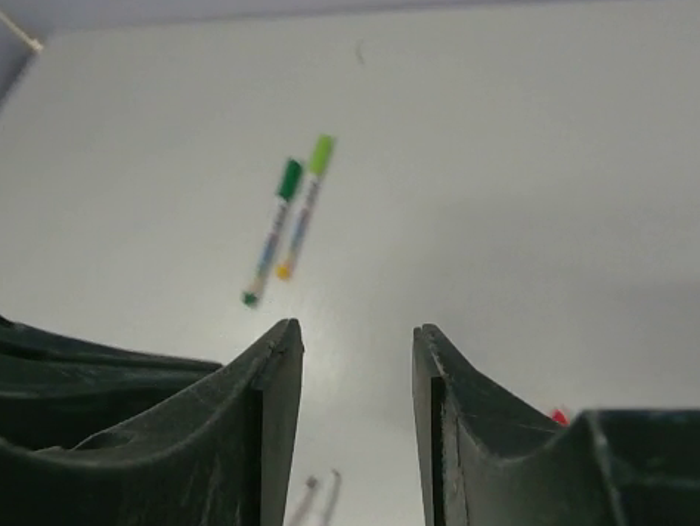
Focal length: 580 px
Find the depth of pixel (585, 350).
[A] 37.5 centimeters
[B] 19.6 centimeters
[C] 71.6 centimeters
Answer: [A]
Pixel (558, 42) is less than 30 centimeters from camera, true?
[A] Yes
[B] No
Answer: [B]
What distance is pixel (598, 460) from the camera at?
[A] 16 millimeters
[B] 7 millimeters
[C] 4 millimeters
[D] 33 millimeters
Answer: [D]
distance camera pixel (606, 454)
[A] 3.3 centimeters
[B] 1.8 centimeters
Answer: [A]
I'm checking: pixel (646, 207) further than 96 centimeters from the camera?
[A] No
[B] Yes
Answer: [A]
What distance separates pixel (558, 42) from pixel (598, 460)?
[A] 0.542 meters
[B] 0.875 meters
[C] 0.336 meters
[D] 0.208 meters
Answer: [A]
